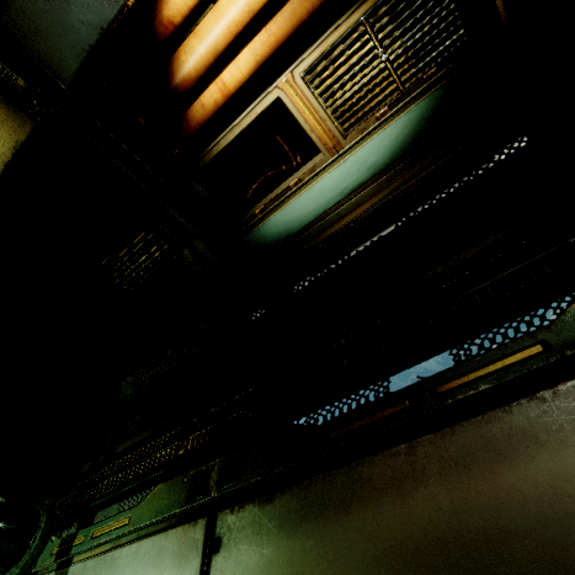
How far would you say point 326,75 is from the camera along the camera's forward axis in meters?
3.83

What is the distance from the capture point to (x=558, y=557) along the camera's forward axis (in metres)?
1.39

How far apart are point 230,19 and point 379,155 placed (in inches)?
64.9

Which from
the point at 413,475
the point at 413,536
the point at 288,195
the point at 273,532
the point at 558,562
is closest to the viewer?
the point at 558,562

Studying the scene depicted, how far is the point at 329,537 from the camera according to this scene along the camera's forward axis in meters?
2.08

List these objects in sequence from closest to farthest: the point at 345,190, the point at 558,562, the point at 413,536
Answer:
the point at 558,562, the point at 413,536, the point at 345,190

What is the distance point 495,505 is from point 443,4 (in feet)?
12.1

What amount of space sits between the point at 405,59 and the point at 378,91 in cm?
33

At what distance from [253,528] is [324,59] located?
12.7 feet

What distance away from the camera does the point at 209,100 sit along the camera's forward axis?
3.93 meters

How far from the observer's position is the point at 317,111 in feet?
12.7

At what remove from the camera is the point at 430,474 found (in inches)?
75.9

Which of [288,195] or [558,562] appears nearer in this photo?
[558,562]

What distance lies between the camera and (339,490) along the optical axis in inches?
87.7

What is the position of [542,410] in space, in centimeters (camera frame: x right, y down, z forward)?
(122, 59, 177)

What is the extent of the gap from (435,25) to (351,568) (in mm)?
4156

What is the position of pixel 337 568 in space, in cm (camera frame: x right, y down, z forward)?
(27, 149, 194)

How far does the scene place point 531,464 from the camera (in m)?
1.65

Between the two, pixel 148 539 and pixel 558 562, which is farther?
pixel 148 539

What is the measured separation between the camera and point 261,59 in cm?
370

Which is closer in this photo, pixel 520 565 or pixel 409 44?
pixel 520 565

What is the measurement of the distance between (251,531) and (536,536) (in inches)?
67.6

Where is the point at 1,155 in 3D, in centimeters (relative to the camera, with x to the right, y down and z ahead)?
(-281, -128, 422)
